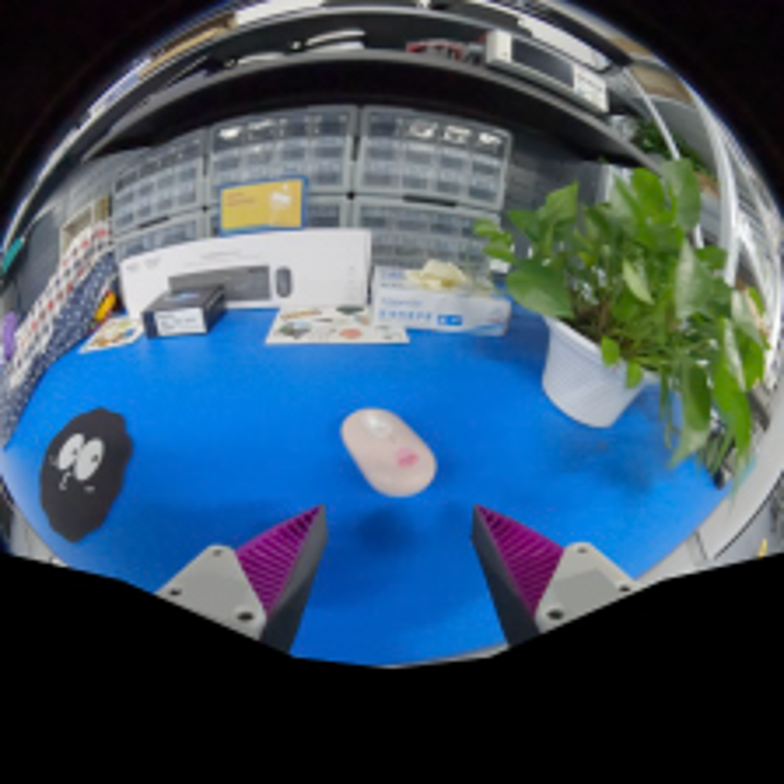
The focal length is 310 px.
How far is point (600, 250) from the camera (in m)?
0.286
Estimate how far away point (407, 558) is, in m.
0.199
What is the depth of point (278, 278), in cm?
47.8
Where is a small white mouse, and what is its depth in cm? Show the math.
Position in the image: (386, 453)
Edge pixels: (364, 476), (408, 431)
Size in pixels = √((408 − 364)² + (476 − 431)²) = 63 px
Actual size ≈ 5.4 cm
Depth = focal length × actual size / size in pixels = 310 × 5.4 / 63 = 26.6 cm
